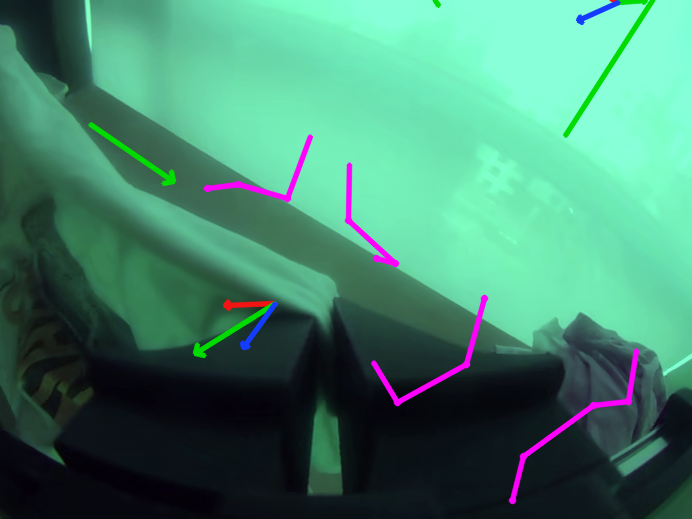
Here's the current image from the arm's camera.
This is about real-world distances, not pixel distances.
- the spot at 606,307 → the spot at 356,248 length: 47.1 cm
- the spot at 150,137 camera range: 48.9 cm
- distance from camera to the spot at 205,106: 59.8 cm
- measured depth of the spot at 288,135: 55.6 cm
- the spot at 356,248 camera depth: 46.1 cm
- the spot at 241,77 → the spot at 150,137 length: 20.4 cm
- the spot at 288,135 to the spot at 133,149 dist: 28.6 cm
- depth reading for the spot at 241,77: 52.0 cm
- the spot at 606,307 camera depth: 45.4 cm
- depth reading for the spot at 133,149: 46.3 cm
